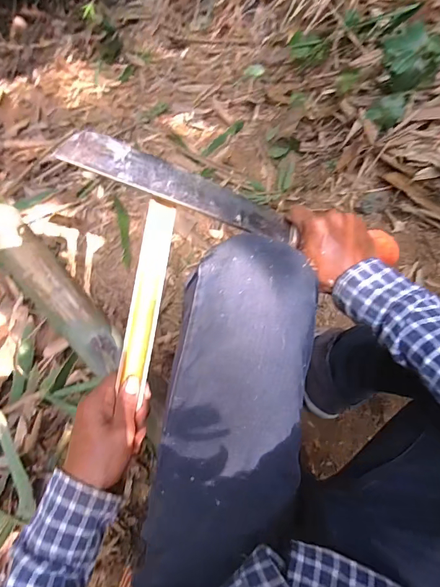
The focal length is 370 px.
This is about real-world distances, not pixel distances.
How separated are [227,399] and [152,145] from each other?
5.184 ft

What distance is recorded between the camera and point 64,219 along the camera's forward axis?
49.48 inches

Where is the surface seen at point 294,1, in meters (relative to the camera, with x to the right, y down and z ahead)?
(0.294, -1.149, 1.466)

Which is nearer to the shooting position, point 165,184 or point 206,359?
point 206,359

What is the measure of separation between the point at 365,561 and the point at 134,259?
942mm

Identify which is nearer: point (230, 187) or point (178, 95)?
point (230, 187)

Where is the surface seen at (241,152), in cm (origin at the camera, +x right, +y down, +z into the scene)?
(8.5, -55.9, 148.0)

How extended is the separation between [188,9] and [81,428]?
2.708 metres

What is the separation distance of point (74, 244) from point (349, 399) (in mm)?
917

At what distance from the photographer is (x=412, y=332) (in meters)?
0.335

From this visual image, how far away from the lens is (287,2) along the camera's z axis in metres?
1.483

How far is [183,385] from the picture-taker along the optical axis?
34.8 cm

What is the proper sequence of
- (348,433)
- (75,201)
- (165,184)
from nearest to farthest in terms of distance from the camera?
1. (165,184)
2. (348,433)
3. (75,201)

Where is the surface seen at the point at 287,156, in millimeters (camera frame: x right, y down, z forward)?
(250, -507, 1373)

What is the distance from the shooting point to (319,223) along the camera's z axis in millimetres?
381

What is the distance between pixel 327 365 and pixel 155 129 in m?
1.503

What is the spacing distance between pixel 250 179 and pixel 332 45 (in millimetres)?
592

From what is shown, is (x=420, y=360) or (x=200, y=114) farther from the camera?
(x=200, y=114)

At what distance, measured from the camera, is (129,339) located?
1.272ft

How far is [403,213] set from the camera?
932mm

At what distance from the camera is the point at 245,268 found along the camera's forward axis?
0.330 m

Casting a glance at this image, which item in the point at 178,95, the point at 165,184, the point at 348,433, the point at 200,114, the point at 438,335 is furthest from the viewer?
the point at 178,95

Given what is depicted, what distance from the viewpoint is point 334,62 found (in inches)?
54.75
